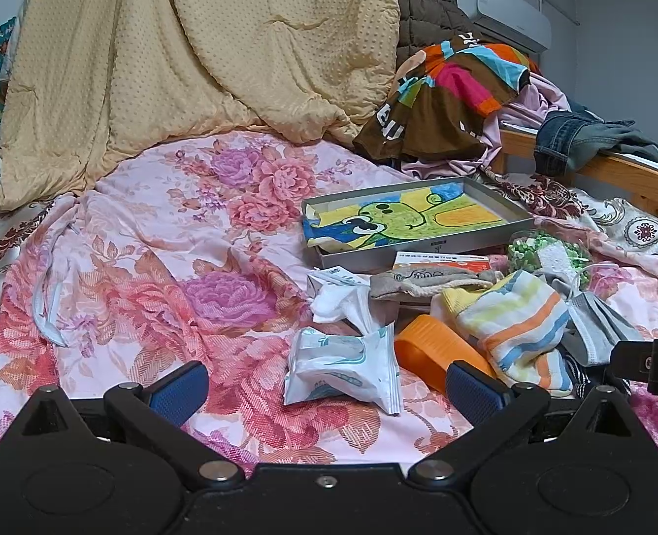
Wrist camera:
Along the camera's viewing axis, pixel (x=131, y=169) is 27in out.
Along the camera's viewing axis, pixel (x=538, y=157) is 25in out.
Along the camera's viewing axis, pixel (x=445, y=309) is 13in out.
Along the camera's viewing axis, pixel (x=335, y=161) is 34in out.
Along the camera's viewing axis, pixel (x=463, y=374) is 5in out.
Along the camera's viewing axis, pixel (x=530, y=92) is 32in out.
